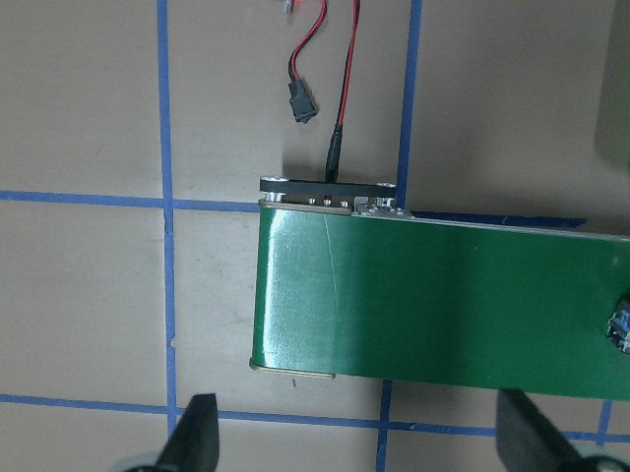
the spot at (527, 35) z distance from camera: 43 centimeters.
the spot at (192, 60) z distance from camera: 44 centimeters.
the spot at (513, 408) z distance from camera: 13 centimeters.
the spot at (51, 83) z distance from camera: 45 centimeters.
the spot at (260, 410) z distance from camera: 51 centimeters.
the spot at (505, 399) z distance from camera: 14 centimeters.
